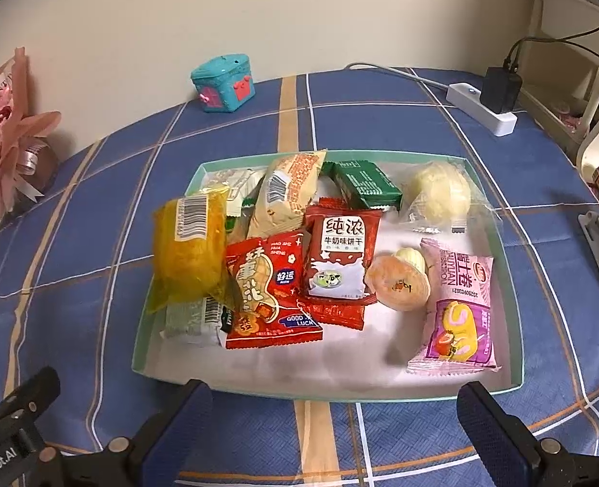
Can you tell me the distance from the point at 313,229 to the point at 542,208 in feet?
0.881

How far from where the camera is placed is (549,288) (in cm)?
20.1

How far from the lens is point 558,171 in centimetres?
29.1

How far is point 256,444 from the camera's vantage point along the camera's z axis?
17.2 cm

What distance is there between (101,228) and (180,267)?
0.253 meters

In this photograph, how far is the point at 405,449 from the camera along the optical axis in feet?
0.502

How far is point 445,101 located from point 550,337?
0.384m

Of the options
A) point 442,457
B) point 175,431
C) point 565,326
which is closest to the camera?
point 175,431

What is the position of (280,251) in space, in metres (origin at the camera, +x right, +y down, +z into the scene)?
(-0.013, 0.005, 0.205)

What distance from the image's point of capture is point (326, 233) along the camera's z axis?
8.69 inches

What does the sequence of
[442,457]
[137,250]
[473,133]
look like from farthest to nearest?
[473,133] > [137,250] > [442,457]

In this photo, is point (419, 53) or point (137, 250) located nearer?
point (137, 250)

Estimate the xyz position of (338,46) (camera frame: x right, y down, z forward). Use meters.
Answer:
(0.060, -0.376, 0.466)

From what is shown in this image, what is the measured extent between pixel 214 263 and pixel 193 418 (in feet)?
0.423

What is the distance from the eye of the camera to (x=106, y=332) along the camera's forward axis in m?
0.248

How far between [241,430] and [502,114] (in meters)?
0.490

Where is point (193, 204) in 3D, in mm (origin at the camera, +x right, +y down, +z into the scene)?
(-81, -32, 216)

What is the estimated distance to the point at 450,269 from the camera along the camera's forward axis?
19.0cm

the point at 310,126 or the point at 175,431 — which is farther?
the point at 310,126

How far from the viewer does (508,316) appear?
0.178m

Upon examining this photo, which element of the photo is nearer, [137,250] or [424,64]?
[137,250]

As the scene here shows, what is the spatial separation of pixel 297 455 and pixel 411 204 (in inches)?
8.34

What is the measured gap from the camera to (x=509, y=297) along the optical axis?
182 millimetres
